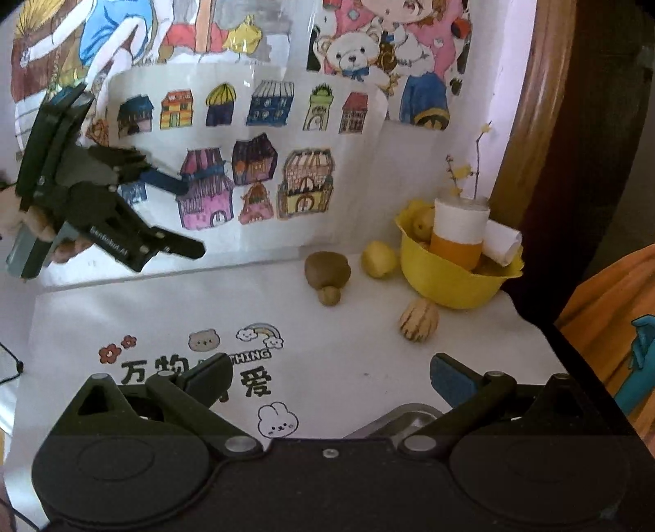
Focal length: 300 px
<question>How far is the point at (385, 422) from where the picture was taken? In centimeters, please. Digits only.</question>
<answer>28.7</answer>
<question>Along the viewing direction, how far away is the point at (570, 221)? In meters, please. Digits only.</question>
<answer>0.505</answer>
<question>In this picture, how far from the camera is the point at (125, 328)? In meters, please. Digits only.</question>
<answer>0.328</answer>
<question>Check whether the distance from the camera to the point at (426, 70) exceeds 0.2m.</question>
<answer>Yes</answer>
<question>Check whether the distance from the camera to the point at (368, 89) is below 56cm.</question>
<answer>Yes</answer>
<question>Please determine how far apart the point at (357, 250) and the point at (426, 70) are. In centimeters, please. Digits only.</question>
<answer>33.3</answer>
